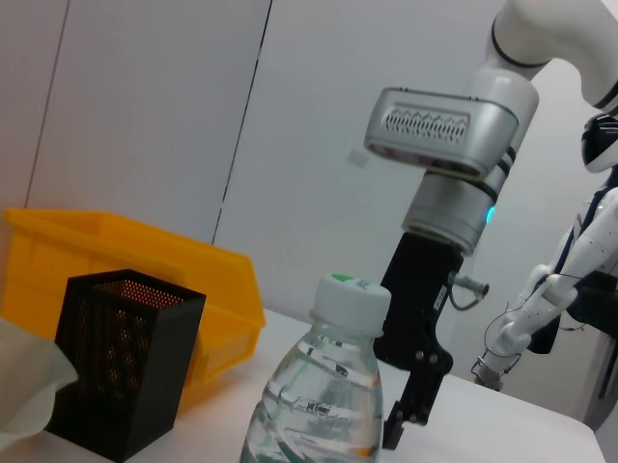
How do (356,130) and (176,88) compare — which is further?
(356,130)

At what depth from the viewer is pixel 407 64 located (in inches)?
33.53

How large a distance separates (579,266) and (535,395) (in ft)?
2.578

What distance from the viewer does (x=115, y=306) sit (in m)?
0.393

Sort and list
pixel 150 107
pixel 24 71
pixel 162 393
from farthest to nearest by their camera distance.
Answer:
pixel 150 107 > pixel 24 71 > pixel 162 393

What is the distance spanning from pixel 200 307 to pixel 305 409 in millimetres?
219

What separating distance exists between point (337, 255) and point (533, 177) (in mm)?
1604

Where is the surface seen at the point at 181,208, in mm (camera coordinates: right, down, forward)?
(-170, -35, 822)

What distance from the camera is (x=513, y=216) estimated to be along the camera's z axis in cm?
227.3

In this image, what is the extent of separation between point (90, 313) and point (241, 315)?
220 millimetres

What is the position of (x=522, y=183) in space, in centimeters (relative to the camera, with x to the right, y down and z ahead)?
(83.9, -19.3, 225.8)

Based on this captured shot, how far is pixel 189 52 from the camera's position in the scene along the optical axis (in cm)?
74.3

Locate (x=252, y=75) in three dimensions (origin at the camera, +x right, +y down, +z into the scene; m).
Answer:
(-0.077, -0.245, 0.909)

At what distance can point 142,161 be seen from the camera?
2.333ft

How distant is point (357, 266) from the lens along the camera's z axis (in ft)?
2.904

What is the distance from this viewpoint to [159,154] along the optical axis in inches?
29.20

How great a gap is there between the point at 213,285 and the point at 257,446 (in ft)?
1.207

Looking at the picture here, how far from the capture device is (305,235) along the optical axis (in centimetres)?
90.4

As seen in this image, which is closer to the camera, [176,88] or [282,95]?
[176,88]

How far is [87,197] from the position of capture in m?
0.638

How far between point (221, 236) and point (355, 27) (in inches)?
14.85

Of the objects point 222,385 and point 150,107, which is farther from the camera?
point 150,107

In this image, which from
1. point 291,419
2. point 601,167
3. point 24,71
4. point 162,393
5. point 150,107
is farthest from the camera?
point 601,167
